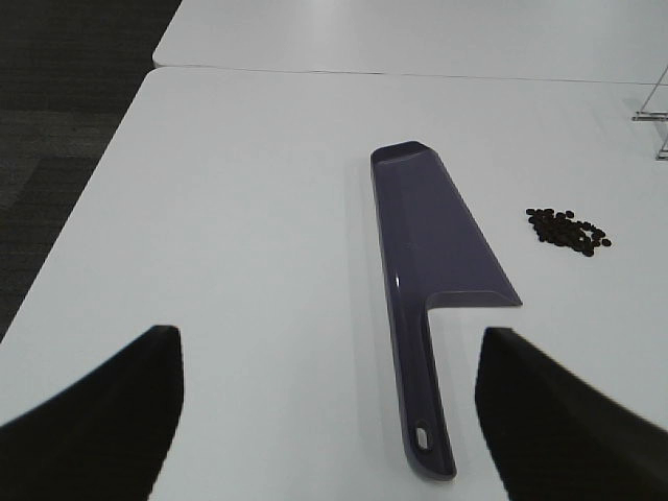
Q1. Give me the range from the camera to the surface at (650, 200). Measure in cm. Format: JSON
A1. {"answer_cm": 50.8}

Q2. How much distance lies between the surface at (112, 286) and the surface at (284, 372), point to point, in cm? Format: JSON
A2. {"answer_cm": 16.8}

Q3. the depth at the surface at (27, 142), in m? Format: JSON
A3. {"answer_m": 1.714}

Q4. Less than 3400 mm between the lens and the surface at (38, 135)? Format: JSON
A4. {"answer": true}

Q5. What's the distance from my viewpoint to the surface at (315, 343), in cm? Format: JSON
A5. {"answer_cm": 40.2}

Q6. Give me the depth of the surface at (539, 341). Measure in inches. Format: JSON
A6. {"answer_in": 16.0}

